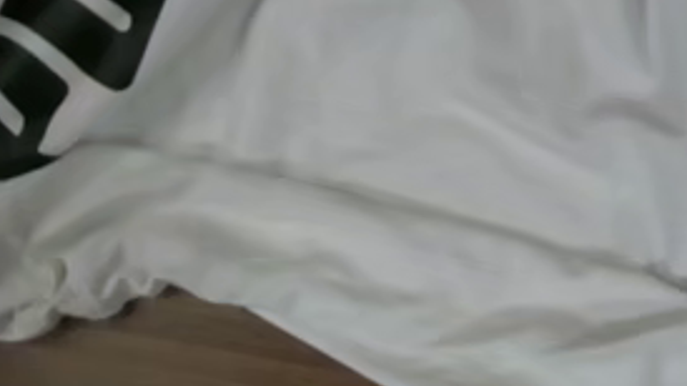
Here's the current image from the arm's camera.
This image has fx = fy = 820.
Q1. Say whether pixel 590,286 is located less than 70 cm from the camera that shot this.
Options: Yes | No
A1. Yes

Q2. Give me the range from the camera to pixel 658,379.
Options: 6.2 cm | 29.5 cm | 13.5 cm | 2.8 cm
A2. 29.5 cm

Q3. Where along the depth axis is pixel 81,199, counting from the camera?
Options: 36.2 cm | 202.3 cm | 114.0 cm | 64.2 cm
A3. 36.2 cm

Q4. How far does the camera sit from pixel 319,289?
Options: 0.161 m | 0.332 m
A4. 0.332 m

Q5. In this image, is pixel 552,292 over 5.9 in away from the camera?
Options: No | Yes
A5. Yes

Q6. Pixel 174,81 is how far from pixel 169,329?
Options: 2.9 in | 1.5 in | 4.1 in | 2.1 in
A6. 4.1 in

